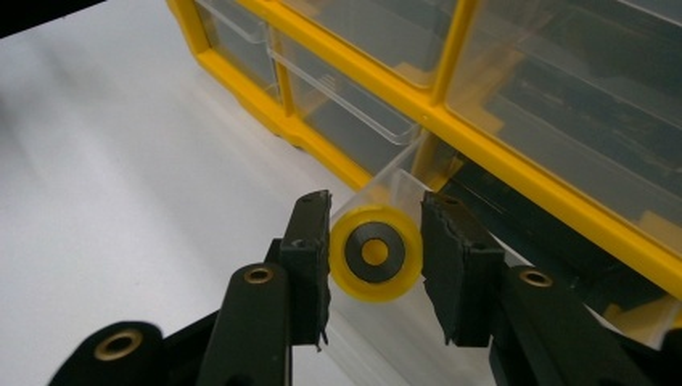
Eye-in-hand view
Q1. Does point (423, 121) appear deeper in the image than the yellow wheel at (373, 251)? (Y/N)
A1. Y.

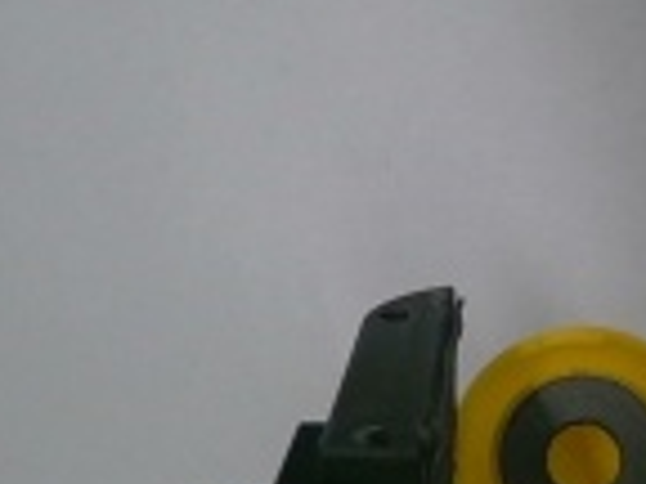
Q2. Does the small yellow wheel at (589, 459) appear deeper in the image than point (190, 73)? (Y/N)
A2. N.

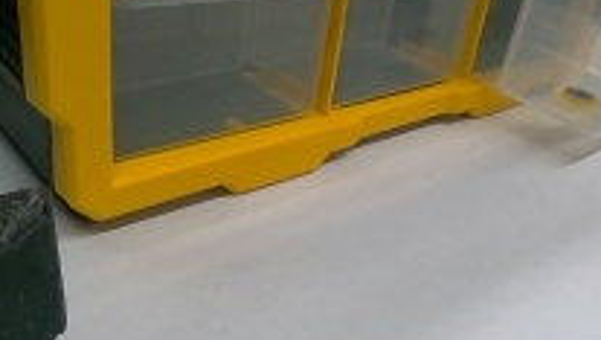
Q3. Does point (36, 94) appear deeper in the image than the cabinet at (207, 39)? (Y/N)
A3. N.

